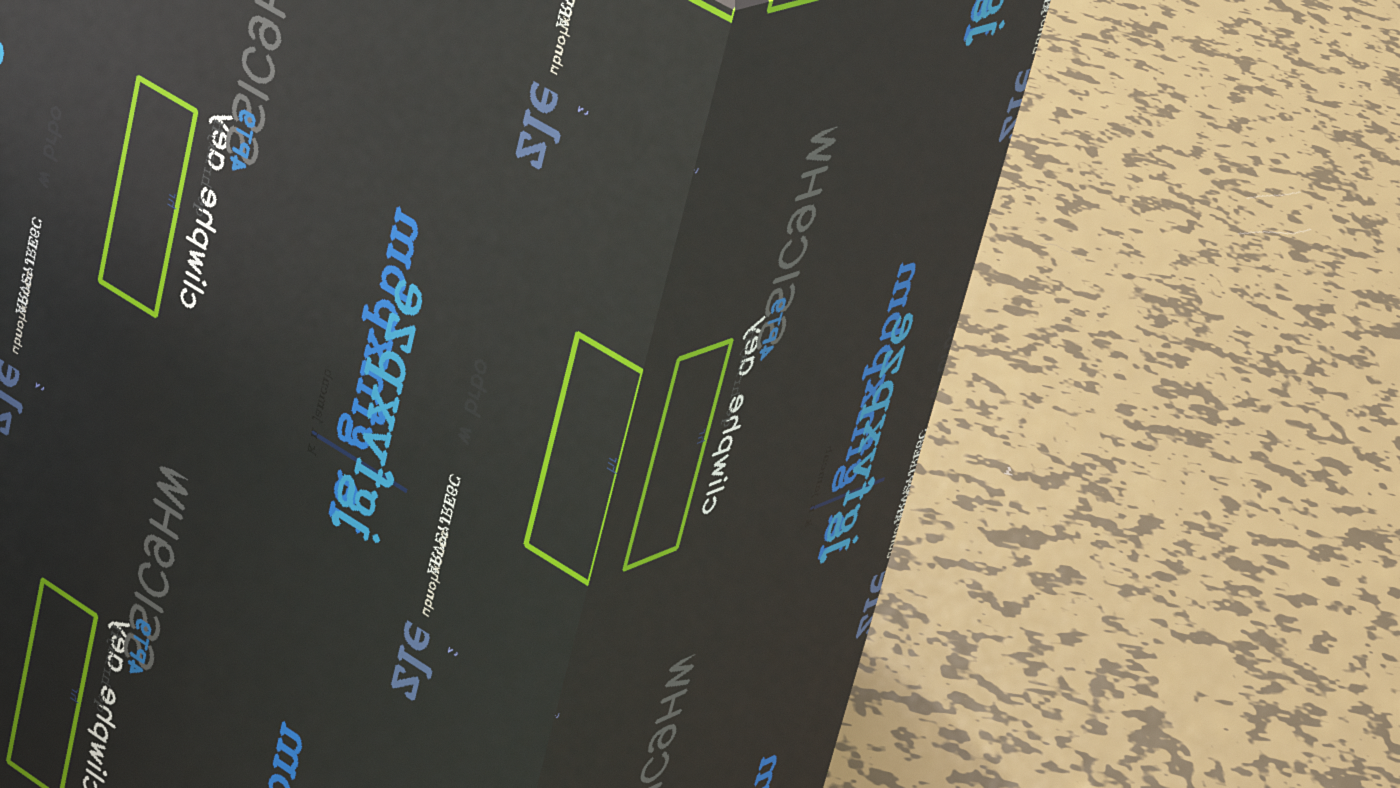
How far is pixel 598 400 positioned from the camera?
46.0cm

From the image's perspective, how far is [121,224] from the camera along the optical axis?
49.9 centimetres

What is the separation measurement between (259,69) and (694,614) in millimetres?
77

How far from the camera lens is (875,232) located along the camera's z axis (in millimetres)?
481

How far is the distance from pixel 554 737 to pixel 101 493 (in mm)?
69

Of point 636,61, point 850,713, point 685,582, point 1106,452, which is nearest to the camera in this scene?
point 636,61

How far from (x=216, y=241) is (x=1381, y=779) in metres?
0.267

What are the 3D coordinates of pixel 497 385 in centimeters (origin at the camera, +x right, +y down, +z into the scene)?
(-2.2, -0.1, 46.9)

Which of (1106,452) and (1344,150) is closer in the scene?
(1106,452)

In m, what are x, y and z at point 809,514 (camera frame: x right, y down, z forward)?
(0.012, 0.014, 0.499)

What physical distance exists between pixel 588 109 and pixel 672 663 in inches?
2.78

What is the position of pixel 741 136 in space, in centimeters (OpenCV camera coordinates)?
(0.4, -2.6, 45.0)

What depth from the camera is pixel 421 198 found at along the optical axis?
46.9 centimetres

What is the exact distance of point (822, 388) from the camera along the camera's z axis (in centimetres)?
48.8

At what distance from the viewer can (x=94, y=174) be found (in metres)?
0.499

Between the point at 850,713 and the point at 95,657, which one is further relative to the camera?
the point at 850,713

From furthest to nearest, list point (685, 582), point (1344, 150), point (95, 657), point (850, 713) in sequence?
point (1344, 150)
point (850, 713)
point (95, 657)
point (685, 582)

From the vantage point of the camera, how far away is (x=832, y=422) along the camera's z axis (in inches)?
19.42

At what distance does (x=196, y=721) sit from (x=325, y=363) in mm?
52

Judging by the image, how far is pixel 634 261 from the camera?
17.83 inches

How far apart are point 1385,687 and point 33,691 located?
0.885 feet

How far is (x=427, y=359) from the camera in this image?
0.474 metres

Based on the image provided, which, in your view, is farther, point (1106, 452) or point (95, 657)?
point (1106, 452)
